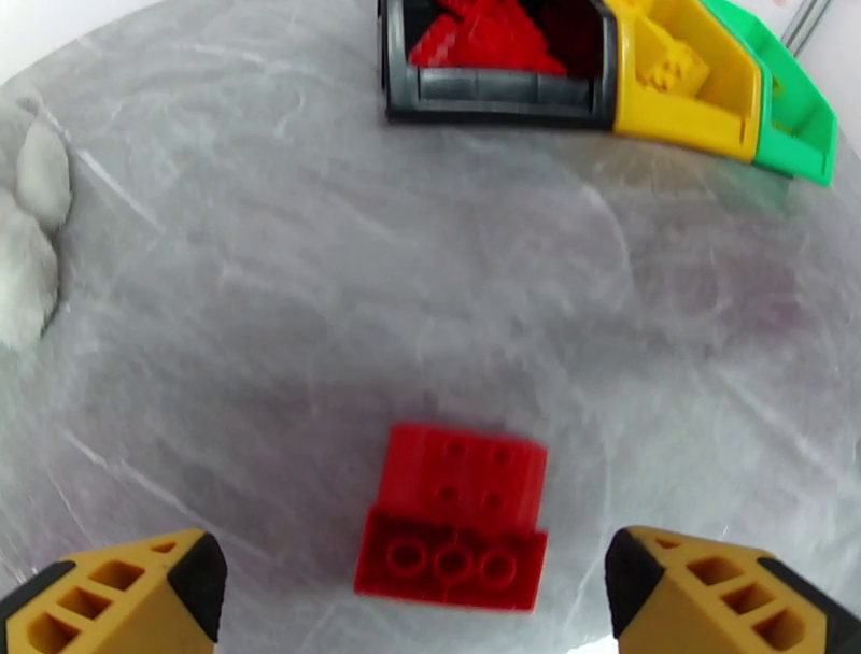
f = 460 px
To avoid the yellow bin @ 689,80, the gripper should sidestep left.
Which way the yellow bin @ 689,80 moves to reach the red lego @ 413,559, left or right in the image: left.
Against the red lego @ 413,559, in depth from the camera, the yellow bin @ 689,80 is farther.
